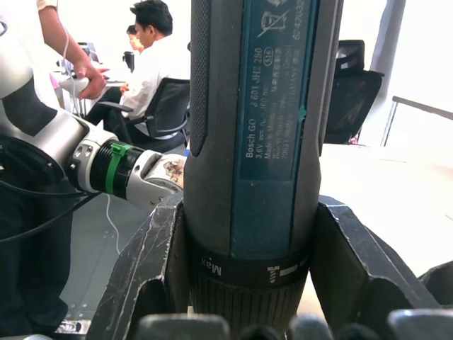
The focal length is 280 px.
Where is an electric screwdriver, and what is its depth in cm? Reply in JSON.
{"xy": [263, 53], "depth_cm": 5.7}
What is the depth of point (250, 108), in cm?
6.0
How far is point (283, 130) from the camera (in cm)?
6.1
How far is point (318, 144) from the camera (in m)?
0.066
